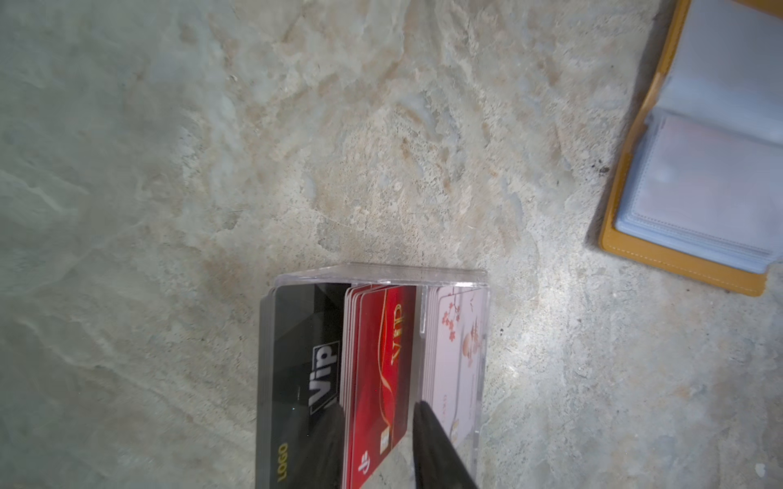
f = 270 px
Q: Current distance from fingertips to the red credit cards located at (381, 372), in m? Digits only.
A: 0.039
